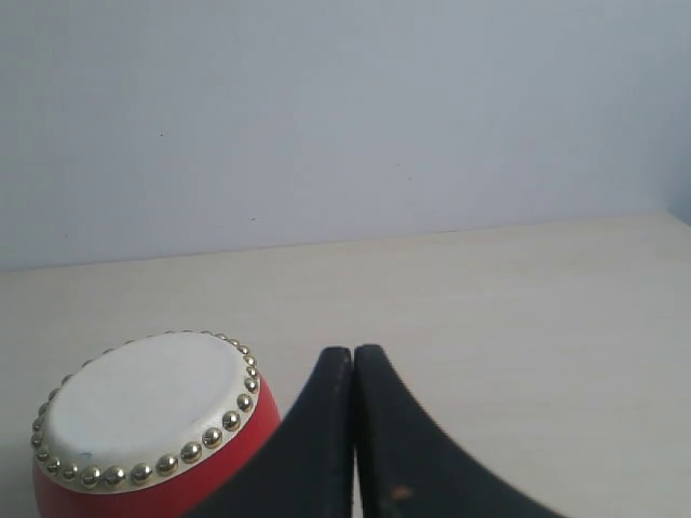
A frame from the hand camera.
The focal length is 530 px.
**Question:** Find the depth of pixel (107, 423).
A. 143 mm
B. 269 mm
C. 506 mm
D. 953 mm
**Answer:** B. 269 mm

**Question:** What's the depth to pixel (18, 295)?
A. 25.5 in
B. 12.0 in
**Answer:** A. 25.5 in

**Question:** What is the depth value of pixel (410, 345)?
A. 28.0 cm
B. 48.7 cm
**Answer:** B. 48.7 cm

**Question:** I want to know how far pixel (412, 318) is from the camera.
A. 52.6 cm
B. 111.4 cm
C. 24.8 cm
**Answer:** A. 52.6 cm

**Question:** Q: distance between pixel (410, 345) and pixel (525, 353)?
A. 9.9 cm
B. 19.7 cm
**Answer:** A. 9.9 cm

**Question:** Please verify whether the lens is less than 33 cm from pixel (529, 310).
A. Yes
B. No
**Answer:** B. No

